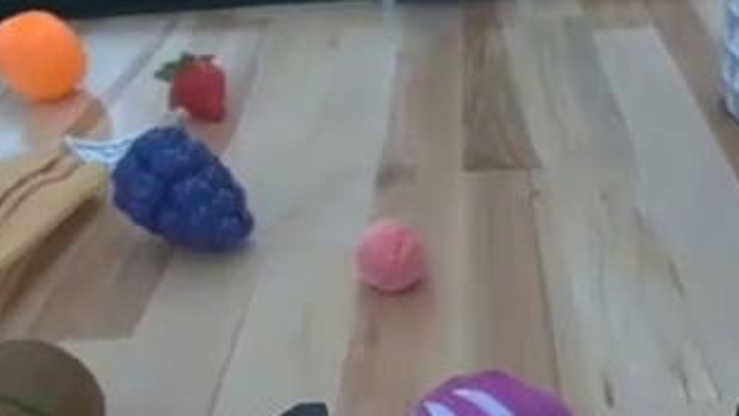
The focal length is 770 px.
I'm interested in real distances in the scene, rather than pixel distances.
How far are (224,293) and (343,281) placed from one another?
50mm

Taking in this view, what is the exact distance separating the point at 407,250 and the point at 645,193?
126mm

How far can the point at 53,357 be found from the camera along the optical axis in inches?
9.70

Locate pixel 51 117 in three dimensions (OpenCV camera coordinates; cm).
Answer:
(-19.5, -5.4, 51.4)

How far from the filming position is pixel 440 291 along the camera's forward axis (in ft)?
1.02

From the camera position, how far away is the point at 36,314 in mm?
335

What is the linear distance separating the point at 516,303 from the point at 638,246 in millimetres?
64

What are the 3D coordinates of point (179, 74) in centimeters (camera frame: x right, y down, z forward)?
(-10.8, -7.6, 47.6)

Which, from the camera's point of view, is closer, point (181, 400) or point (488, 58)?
point (181, 400)

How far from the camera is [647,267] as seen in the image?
12.05 inches

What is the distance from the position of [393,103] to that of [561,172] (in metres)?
0.13

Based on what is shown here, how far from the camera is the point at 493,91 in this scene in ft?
1.54

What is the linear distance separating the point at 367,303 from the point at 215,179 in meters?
0.09

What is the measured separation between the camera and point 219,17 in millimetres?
647

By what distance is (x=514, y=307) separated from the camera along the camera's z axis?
296 millimetres

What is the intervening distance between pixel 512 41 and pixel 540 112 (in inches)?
4.44

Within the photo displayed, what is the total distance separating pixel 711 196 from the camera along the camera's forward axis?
344mm

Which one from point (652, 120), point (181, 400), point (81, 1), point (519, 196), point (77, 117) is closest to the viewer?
point (181, 400)

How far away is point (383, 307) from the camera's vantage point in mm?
307

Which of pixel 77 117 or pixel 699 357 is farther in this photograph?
pixel 77 117

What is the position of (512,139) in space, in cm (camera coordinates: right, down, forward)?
(7.7, -3.6, 41.3)

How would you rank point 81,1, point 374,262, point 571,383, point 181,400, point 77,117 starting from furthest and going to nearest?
point 81,1, point 77,117, point 374,262, point 181,400, point 571,383

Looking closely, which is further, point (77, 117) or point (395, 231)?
point (77, 117)
